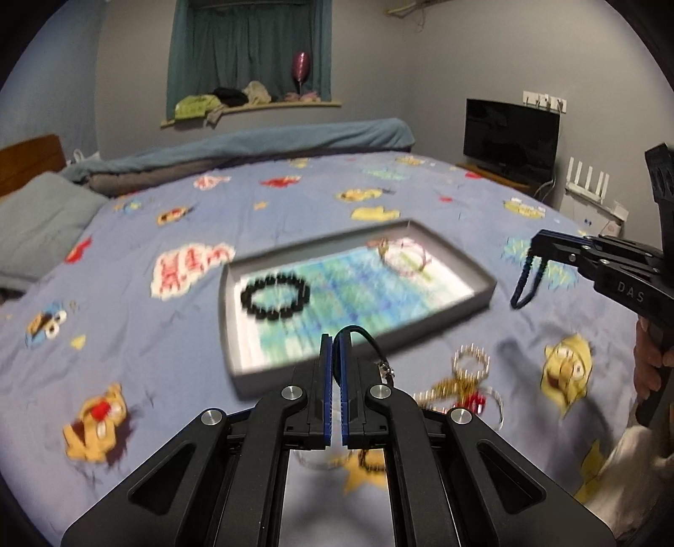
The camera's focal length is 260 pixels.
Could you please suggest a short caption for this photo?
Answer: Grippers handling bracelets on a bed
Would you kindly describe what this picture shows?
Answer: In a bedroom, two black grippers are being used over a bed with a blue cartoon-print sheet, where some bracelets lie in a grey tray and others lie on the sheet beside it.
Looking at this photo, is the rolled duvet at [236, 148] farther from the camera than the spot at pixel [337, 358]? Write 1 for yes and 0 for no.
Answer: 1
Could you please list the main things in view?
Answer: There are two grippers, a grey tray, several bracelets, a bed with a cartoon-print sheet, a pillow, a TV, a white router and a curtained window.
